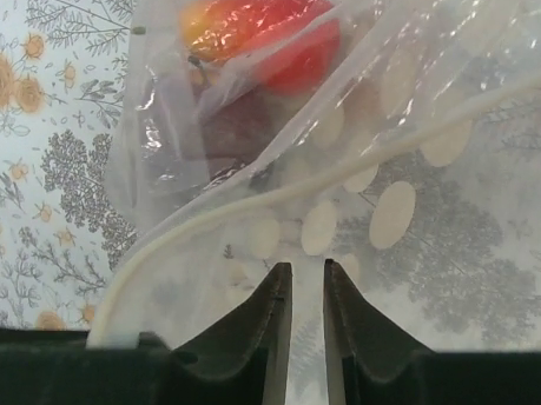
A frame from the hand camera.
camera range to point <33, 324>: 43 cm.
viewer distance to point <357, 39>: 25 cm.
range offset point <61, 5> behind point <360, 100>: 12 cm.
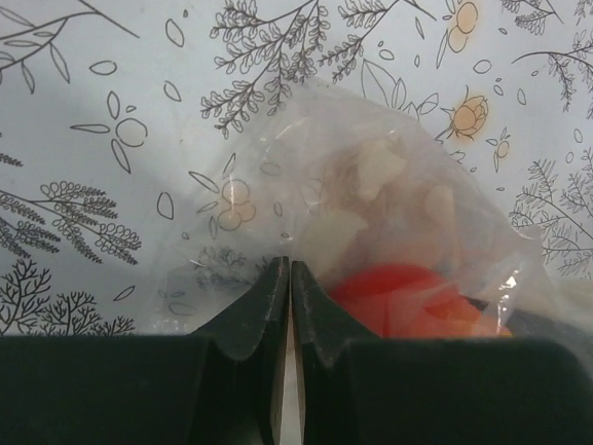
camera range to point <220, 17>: 11 cm.
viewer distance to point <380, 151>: 15 cm.
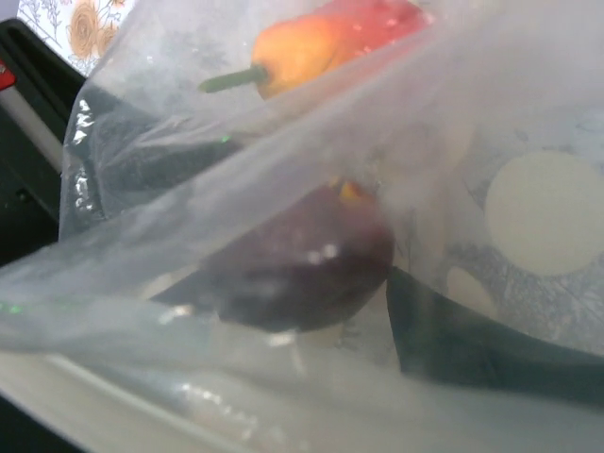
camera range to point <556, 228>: 14 cm.
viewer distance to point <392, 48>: 16 cm.
